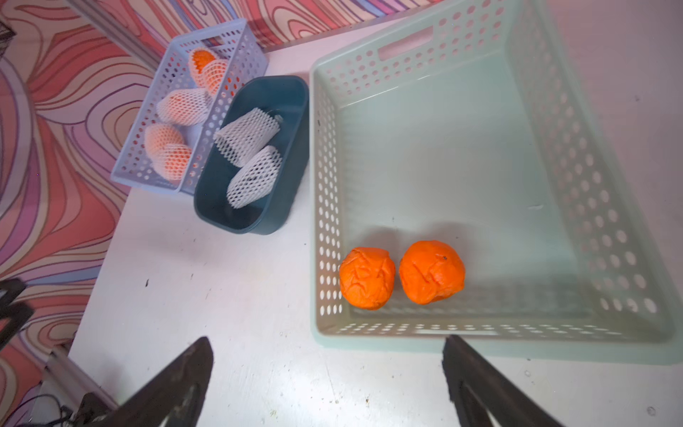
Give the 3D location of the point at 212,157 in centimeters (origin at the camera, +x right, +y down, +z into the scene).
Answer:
(-20.0, -8.9, 41.2)

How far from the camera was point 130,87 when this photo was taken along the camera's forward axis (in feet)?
2.175

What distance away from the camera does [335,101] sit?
0.386 m

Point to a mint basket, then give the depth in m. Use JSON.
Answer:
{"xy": [591, 184], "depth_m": 0.196}

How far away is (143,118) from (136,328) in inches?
16.36

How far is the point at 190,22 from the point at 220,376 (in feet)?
2.269

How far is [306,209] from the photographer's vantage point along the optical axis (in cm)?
38.0

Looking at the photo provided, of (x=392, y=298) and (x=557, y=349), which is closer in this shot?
(x=557, y=349)

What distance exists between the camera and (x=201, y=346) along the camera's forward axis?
0.290 ft

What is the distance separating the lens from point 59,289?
1.863ft

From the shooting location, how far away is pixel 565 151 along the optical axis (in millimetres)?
221

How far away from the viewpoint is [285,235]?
1.252 ft

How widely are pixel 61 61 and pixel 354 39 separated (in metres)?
0.664

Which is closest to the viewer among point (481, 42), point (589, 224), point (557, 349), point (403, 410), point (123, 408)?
point (123, 408)

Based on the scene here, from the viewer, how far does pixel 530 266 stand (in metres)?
0.246

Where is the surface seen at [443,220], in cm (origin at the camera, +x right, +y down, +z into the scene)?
(13.9, 0.9, 29.3)

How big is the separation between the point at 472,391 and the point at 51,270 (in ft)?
2.771

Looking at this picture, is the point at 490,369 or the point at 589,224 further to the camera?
the point at 589,224
